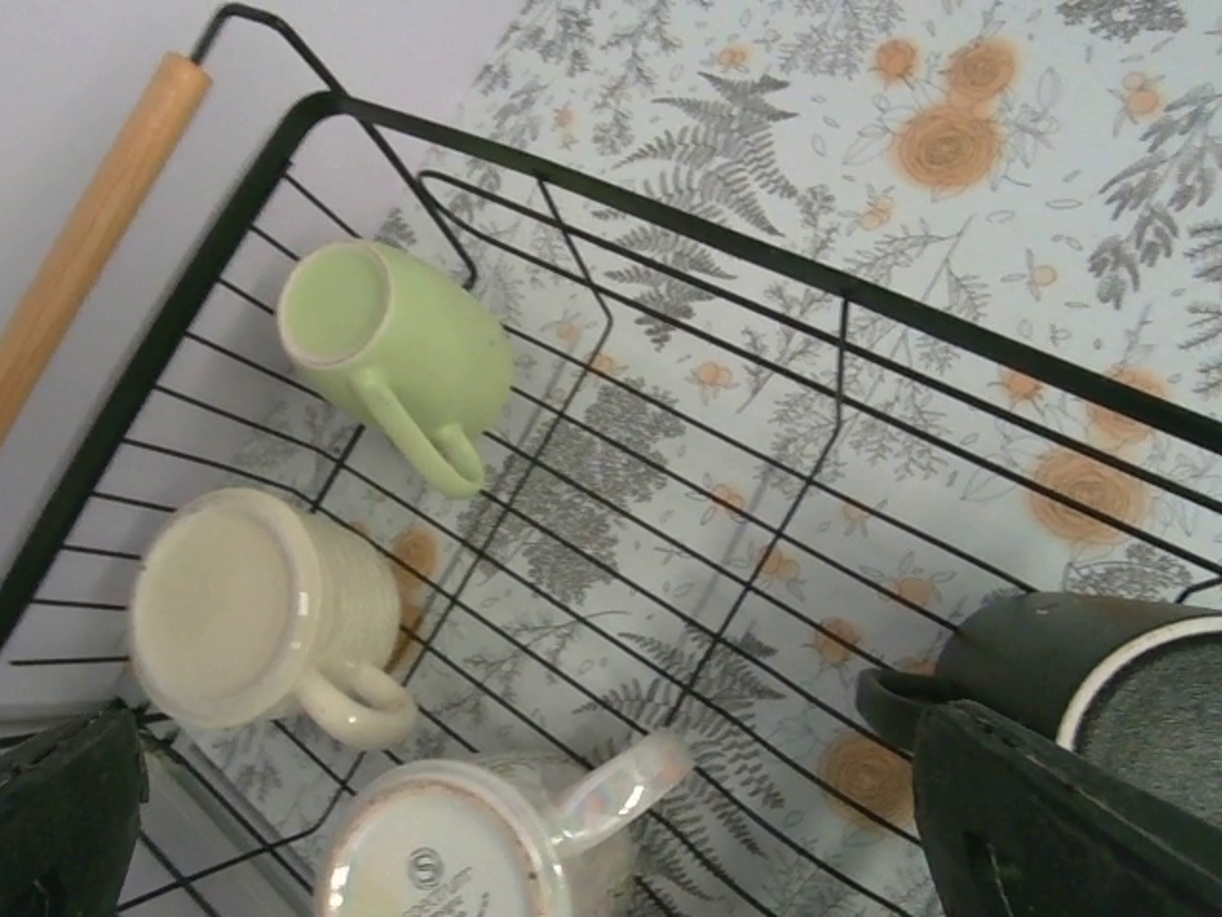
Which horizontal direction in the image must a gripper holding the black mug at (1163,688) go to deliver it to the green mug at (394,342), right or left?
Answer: Left.
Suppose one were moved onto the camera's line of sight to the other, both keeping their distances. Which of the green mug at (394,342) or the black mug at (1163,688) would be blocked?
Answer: The green mug.
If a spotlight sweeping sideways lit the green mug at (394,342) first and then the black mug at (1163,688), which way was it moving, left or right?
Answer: Right.
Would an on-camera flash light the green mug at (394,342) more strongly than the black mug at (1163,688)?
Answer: No.
